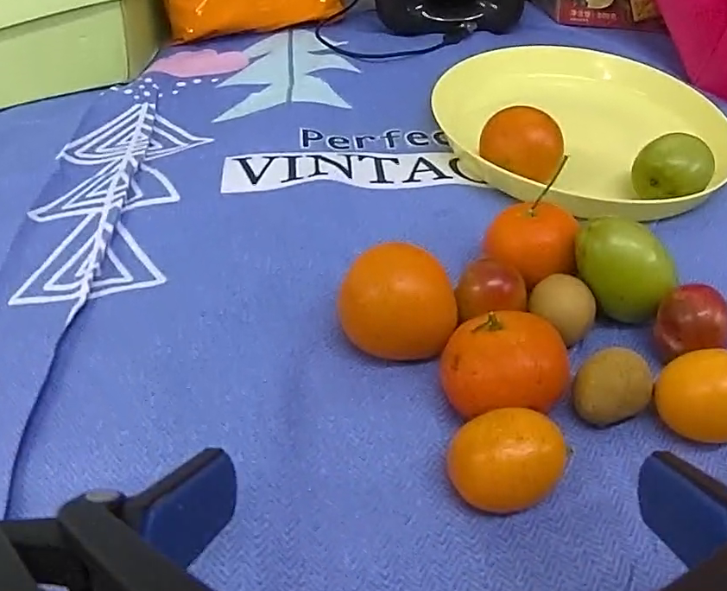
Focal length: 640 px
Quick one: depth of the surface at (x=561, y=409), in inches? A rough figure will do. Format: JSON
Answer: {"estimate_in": 8}
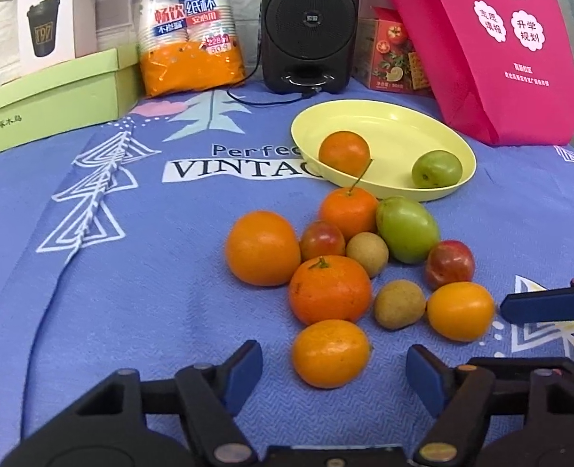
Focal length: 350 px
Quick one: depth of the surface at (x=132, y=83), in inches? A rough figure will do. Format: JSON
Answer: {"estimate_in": 17}
